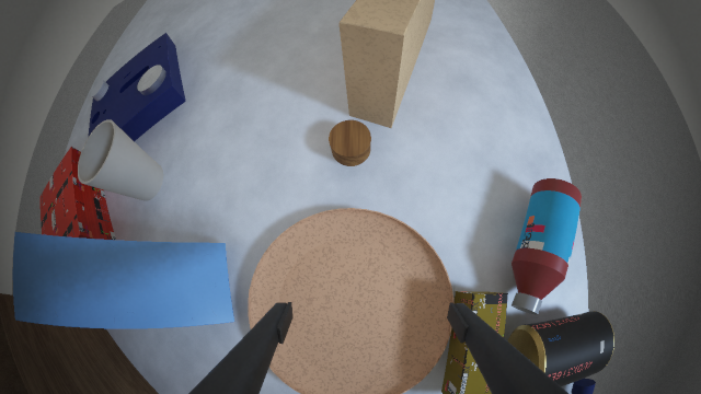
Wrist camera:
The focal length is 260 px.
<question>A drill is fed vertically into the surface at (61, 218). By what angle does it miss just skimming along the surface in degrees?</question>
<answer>90</answer>
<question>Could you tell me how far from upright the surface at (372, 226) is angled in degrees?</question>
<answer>71</answer>
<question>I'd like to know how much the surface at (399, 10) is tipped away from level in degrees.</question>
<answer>0</answer>
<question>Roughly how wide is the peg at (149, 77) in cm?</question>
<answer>5.2</answer>
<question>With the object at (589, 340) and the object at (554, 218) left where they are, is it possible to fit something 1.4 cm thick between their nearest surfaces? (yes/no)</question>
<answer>No</answer>
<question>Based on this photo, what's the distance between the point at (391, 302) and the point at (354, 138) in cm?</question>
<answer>16.8</answer>
